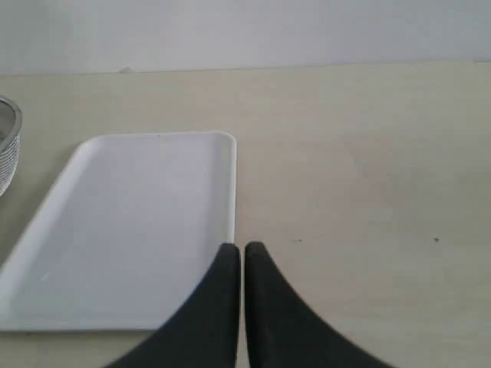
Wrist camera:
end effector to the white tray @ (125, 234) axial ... 235 mm.
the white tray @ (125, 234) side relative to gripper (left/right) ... Left.
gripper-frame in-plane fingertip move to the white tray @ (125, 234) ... Left: 117 mm, down: 124 mm.
